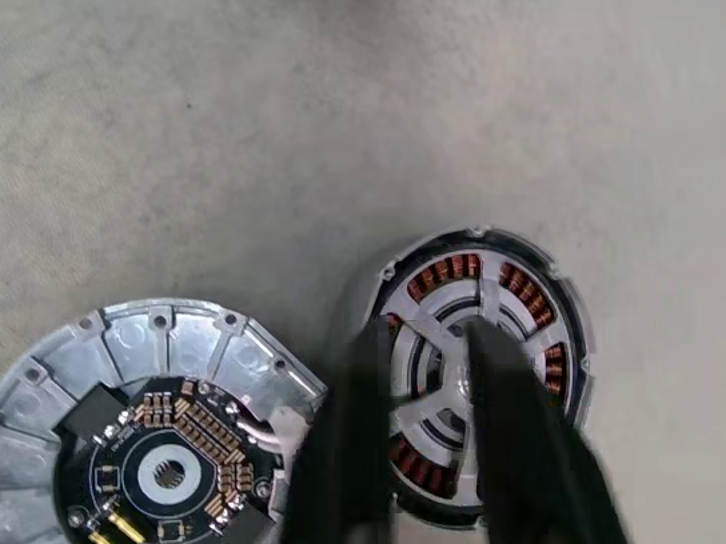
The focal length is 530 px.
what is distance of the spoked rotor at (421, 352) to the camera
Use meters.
0.125 m
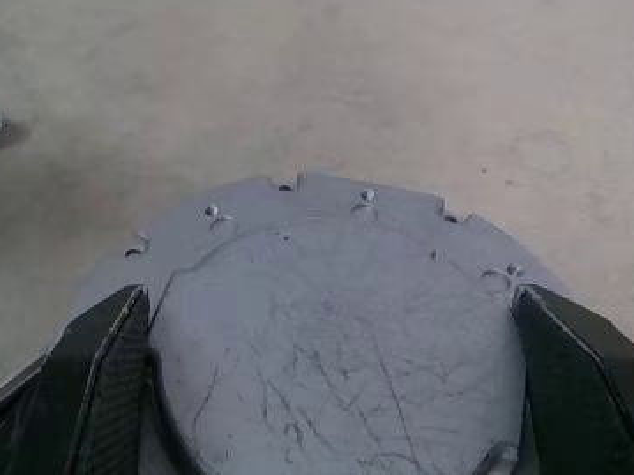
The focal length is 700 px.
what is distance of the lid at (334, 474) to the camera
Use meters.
0.088 m
